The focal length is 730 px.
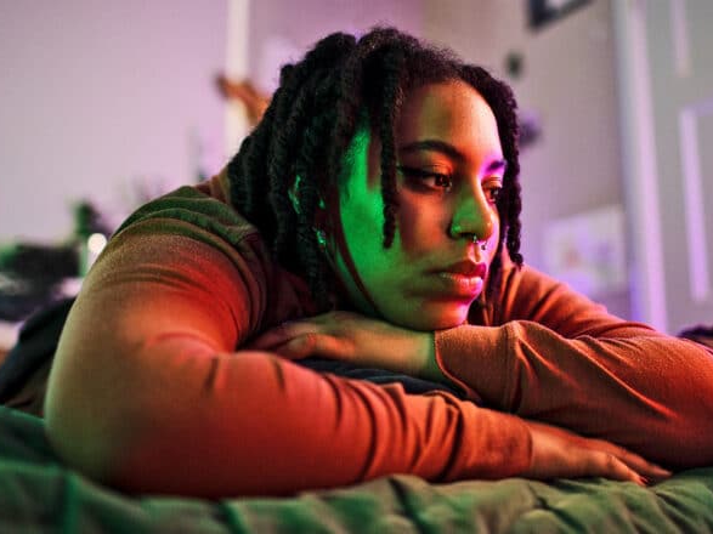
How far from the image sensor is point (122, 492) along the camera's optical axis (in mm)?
565

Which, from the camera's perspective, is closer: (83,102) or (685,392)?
(685,392)

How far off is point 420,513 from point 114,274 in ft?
1.24

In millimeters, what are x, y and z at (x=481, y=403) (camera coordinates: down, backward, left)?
(145, -770, -133)

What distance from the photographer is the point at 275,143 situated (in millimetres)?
943

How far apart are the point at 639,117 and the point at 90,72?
2.10 m

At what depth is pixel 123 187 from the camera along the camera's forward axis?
109 inches

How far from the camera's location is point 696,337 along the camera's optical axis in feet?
3.50

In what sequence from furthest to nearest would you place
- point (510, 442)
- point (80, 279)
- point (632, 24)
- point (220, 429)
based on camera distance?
1. point (632, 24)
2. point (80, 279)
3. point (510, 442)
4. point (220, 429)

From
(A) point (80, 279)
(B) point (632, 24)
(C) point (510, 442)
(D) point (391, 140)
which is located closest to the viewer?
(C) point (510, 442)

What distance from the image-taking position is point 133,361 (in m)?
0.59

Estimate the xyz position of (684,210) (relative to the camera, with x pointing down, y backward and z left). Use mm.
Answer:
(-206, -2617, -1197)

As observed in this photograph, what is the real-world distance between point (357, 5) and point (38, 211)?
5.60 ft

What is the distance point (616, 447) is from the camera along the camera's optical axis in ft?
2.51

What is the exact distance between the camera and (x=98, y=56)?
276cm

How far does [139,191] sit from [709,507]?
2.44 meters

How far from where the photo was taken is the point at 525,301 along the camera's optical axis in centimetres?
105

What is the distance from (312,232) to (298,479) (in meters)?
0.40

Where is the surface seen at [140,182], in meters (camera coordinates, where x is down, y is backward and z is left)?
(-0.32, -2.80, 0.81)

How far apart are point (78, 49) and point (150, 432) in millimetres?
2514

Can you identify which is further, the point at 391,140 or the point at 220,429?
the point at 391,140

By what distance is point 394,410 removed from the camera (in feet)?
2.05

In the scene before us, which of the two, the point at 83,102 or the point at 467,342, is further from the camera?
the point at 83,102
